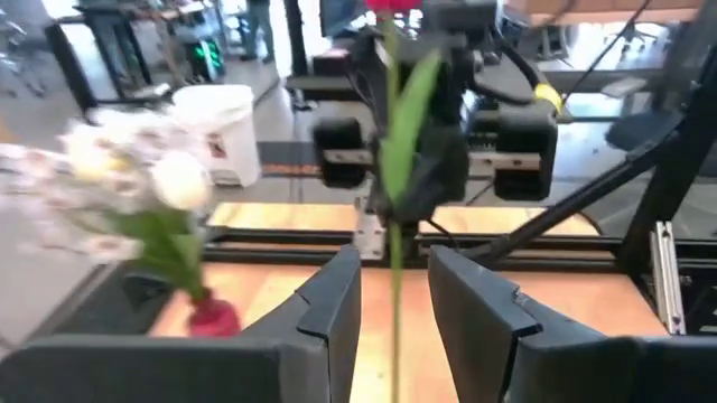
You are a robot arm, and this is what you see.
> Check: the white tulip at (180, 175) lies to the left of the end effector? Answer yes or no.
Yes
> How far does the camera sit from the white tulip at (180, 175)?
28.3 centimetres
